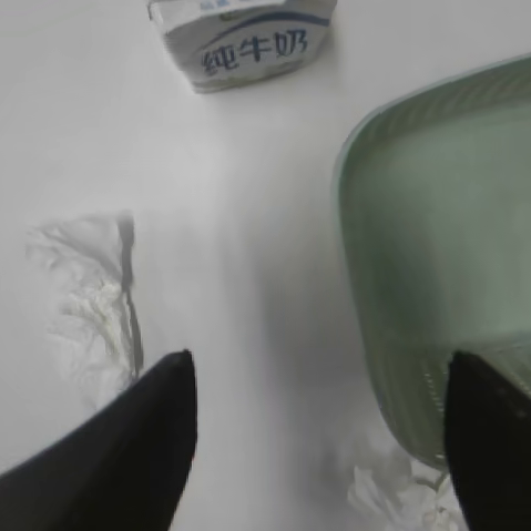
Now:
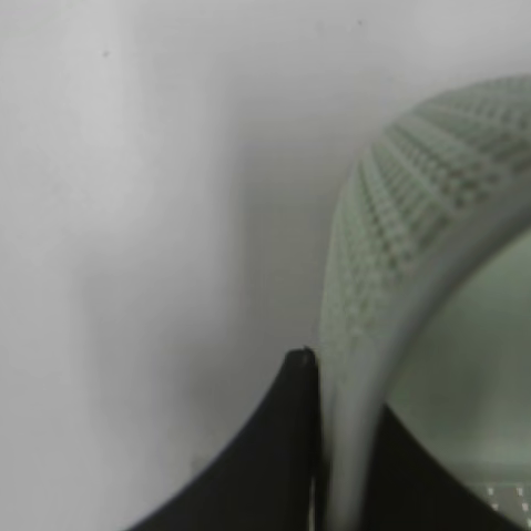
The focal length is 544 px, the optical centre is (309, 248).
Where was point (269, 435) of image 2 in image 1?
on the gripper
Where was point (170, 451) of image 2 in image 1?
[339, 444]
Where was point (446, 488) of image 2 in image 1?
on the gripper
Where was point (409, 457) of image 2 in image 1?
on the gripper
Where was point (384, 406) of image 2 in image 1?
on the gripper
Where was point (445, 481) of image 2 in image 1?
on the gripper
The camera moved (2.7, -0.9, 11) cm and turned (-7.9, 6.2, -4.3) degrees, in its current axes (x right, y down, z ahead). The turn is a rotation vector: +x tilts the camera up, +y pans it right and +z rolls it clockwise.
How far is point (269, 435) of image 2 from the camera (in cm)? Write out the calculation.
In image 1: it moves with the camera, so can't triangulate
Estimated depth ≈ 8.4 cm
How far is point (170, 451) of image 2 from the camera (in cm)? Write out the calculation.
In image 1: (339, 444)
Lens distortion: small
Without the rotation = (339, 444) rotated by (7.9, -6.2, 4.3) degrees = (269, 362)
Disparity in x = 269 - 170 = 99 px
Pixels from centre = 269 - 309 = -40 px
Depth = (focal length * move right - pixels from centre * move ahead) / disparity = (544 * 2.7 - (-40) * 11) / 99 = (1468.8 - (-440)) / 99 = 1908.8 / 99 = 19.3 cm
